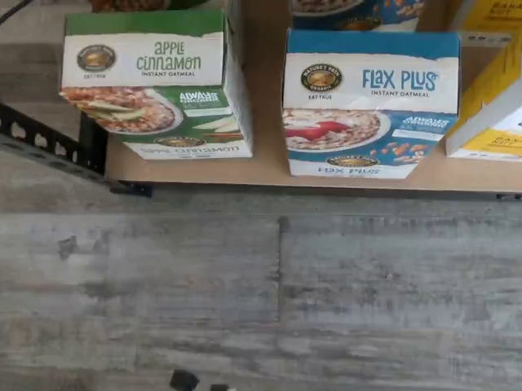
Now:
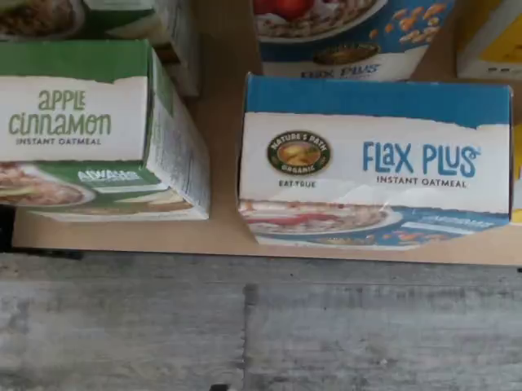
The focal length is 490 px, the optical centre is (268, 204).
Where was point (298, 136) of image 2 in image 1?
[320, 67]
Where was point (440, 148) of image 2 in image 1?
[412, 73]
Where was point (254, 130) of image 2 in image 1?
[292, 64]
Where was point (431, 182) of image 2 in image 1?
[406, 94]
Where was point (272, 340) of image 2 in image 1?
[301, 259]
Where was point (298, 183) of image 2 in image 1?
[320, 97]
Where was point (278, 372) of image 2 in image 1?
[306, 284]
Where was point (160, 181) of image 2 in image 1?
[228, 105]
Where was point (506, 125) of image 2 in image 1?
[456, 58]
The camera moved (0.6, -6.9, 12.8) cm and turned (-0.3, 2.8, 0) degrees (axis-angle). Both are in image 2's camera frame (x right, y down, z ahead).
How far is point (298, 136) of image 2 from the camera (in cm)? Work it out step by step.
Match in image 1: (320, 67)
Lens distortion: small
Without the rotation = (320, 67) rotated by (0.3, -2.8, 0) degrees = (296, 65)
Parallax in y = 65 - 136 = -71 px
Pixels from centre = 65 - 204 = -139 px
Depth = (focal length * move down - pixels from centre * move ahead) / parallax = (490 * (-6.9) - (-139) * 12.8) / (-71) = (-3381 - (-1779.2)) / (-71) = -1601.8 / (-71) = 22.6 cm
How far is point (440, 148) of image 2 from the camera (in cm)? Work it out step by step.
Match in image 1: (412, 73)
Lens distortion: small
Without the rotation = (412, 73) rotated by (0.3, -2.8, 0) degrees = (387, 72)
Parallax in y = 72 - 148 = -76 px
Pixels from centre = 72 - 204 = -132 px
Depth = (focal length * move down - pixels from centre * move ahead) / parallax = (490 * (-6.9) - (-132) * 12.8) / (-76) = (-3381 - (-1689.6)) / (-76) = -1691.4 / (-76) = 22.3 cm
